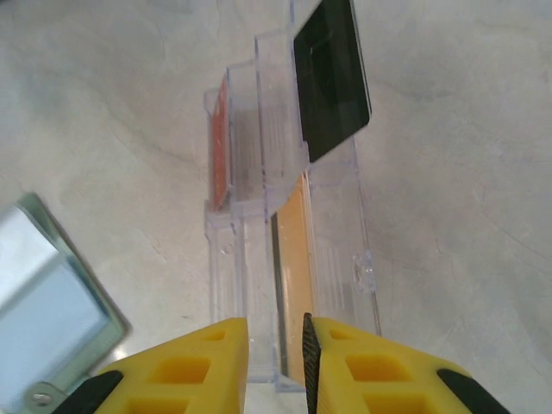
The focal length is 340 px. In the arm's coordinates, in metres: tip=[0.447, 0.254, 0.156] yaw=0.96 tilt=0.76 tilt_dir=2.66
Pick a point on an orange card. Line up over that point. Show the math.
Orange card: pixel (297, 260)
Going straight down, the gripper lands at: (294, 325)
Error right in the image: about 0.003 m
Error up in the image: about 0.029 m
Image right, in the arm's axes = (cos(yaw), sin(yaw)) = (cos(0.96), sin(0.96)) = (0.574, 0.819)
Image up, in the arm's axes = (-sin(yaw), cos(yaw)) = (-0.819, 0.574)
Move = error right * image right + error up * image up = 0.003 * (0.574, 0.819) + 0.029 * (-0.819, 0.574) = (-0.022, 0.019) m
Goal = tip + move = (0.447, 0.254) + (-0.022, 0.019) = (0.425, 0.273) m
Length of the move = sqrt((-0.022)^2 + 0.019^2) = 0.029 m
Lined up to begin with (within 0.02 m)? 0.029 >= 0.02, so no
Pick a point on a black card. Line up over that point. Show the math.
Black card: pixel (332, 78)
Going straight down, the gripper lands at: (294, 325)
Error right in the image: about 0.024 m
Error up in the image: about 0.113 m
Image right, in the arm's axes = (cos(yaw), sin(yaw)) = (cos(0.96), sin(0.96)) = (0.574, 0.819)
Image up, in the arm's axes = (-sin(yaw), cos(yaw)) = (-0.819, 0.574)
Move = error right * image right + error up * image up = 0.024 * (0.574, 0.819) + 0.113 * (-0.819, 0.574) = (-0.079, 0.085) m
Goal = tip + move = (0.447, 0.254) + (-0.079, 0.085) = (0.368, 0.339) m
Length of the move = sqrt((-0.079)^2 + 0.085^2) = 0.116 m
Lined up to begin with (within 0.02 m)? 0.116 >= 0.02, so no
